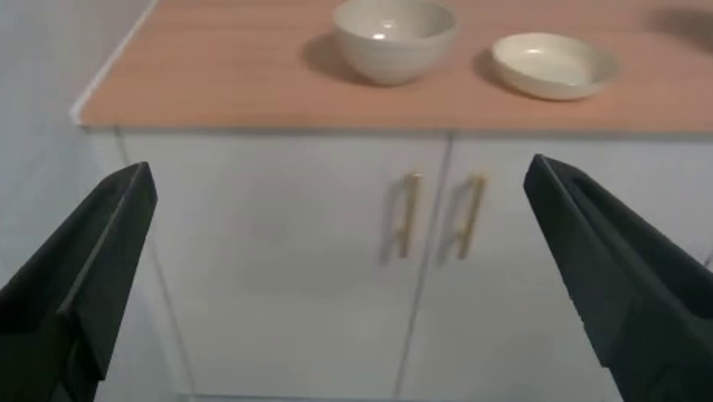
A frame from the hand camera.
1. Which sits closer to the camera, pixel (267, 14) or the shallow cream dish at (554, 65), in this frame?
The shallow cream dish at (554, 65).
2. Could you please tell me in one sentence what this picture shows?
The picture shows a cream bowl and a shallow dish on a wooden countertop above white cupboards, with dark gripper fingers on either side.
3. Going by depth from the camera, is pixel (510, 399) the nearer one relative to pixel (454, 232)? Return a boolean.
False
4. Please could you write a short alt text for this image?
Two pale dishes on a wooden counter above white cabinets, seen between black gripper fingers.
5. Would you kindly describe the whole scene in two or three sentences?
A light wood-toned countertop runs across the top of the view, holding a deep pale bowl and a shallower dish to its right. Below it are white cabinet doors with two upright brass-coloured handles near each other. Two black gripper fingers reach in from the left and right edges, and the image is slightly blurry.
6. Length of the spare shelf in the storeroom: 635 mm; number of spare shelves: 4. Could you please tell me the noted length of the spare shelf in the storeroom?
It is 635 mm.
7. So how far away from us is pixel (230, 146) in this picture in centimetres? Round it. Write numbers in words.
Fifty-seven centimetres.
